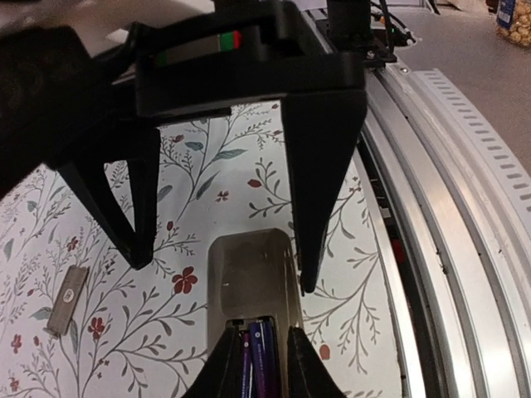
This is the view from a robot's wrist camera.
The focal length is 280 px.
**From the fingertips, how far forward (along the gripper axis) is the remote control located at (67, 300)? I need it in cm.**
5

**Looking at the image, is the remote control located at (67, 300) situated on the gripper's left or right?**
left

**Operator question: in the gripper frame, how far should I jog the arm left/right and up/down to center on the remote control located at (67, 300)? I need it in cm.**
left by 15, down by 6

